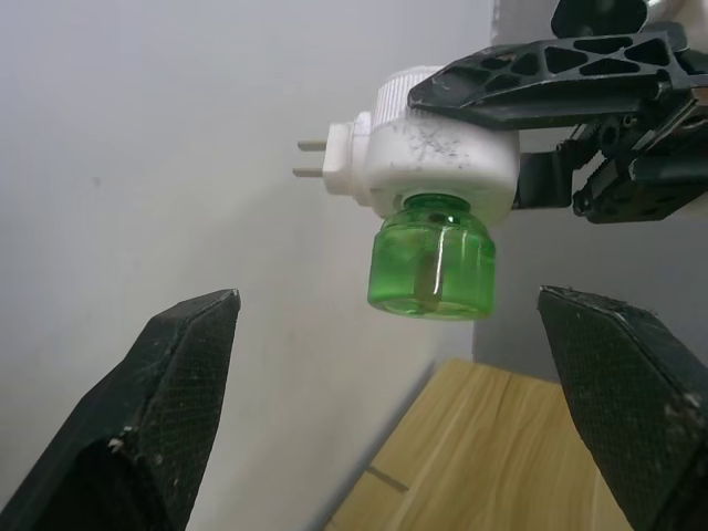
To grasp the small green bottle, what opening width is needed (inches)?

1.4 inches

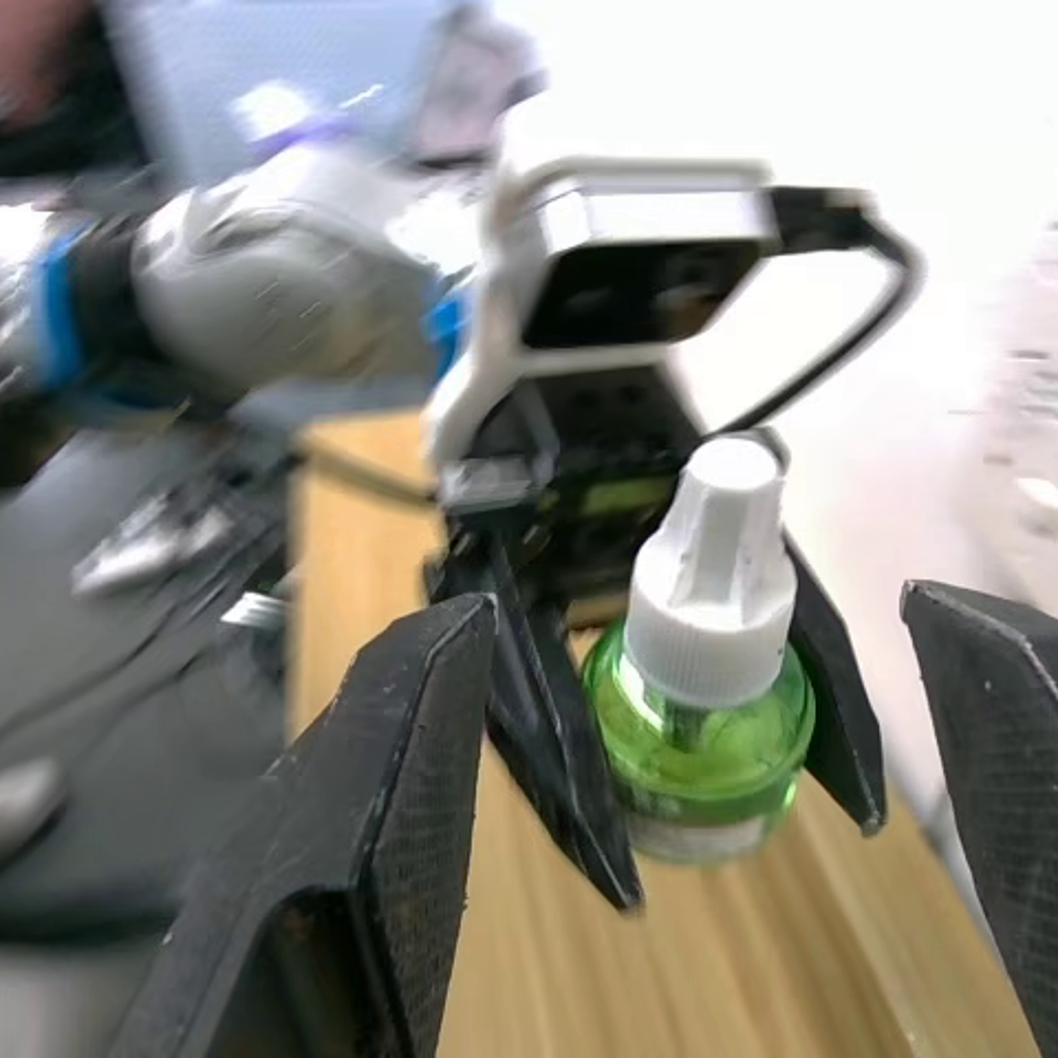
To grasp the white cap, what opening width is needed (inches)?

1.0 inches

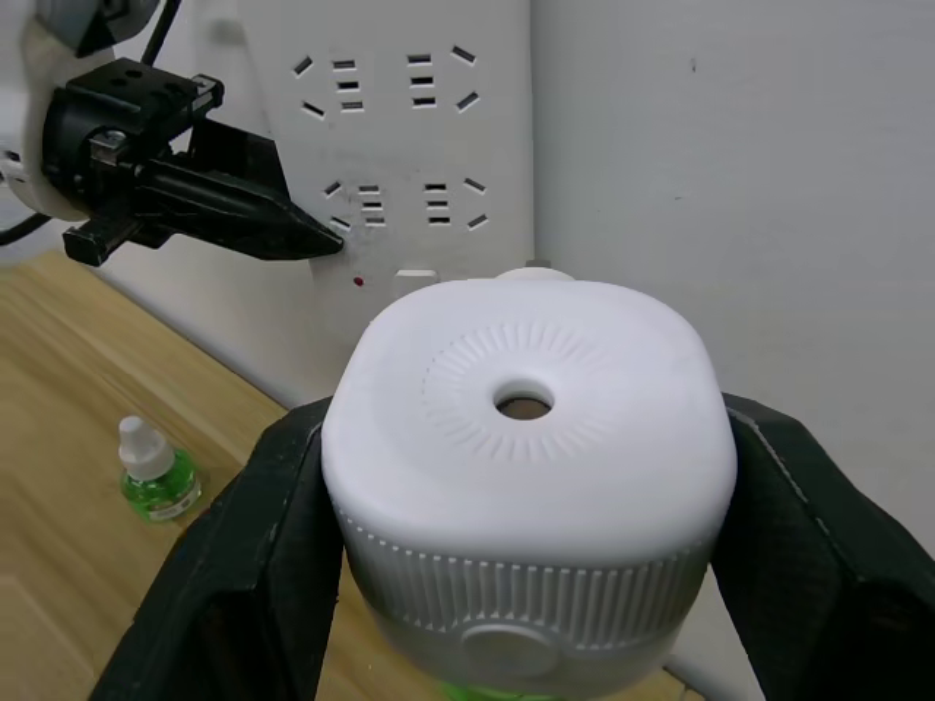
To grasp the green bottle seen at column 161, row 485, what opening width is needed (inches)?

1.6 inches

